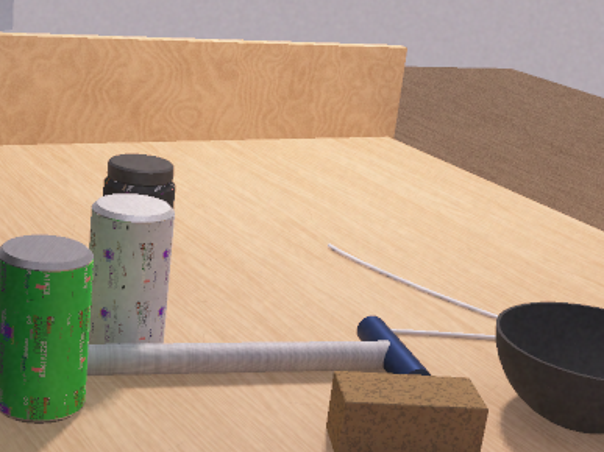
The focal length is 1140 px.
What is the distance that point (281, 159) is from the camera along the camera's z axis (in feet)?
5.297

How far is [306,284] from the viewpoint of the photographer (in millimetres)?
1147

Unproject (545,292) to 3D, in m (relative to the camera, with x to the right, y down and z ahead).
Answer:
(0.259, 0.071, 1.213)

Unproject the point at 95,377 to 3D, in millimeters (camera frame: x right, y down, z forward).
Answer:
(-160, 119, 890)

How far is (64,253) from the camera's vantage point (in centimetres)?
79.5

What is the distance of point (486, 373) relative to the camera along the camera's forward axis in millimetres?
989

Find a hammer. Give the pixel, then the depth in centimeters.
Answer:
(259, 356), 91.9 centimeters

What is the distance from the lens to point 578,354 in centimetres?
98.5

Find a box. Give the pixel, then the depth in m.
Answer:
(406, 420), 0.803 m

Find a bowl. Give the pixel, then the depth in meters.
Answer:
(593, 354), 0.984 meters

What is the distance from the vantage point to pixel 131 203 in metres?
0.924

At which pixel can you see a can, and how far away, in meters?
[41,328], 0.783 meters

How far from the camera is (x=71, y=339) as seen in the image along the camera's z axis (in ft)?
2.612

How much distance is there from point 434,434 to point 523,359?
10.7cm

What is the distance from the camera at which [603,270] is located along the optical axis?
131.0cm
